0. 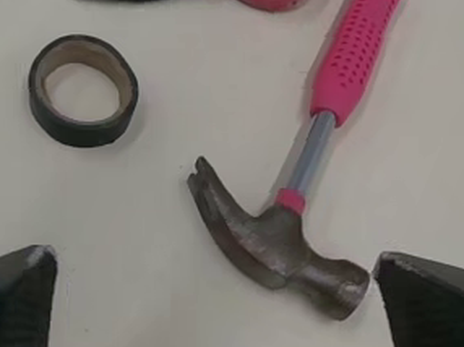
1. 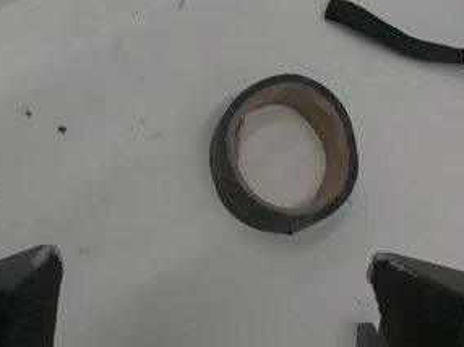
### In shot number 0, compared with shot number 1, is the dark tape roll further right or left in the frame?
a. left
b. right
a

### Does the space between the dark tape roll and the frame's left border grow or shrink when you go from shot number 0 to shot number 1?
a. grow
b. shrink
a

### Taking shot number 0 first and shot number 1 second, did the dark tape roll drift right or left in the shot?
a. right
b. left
a

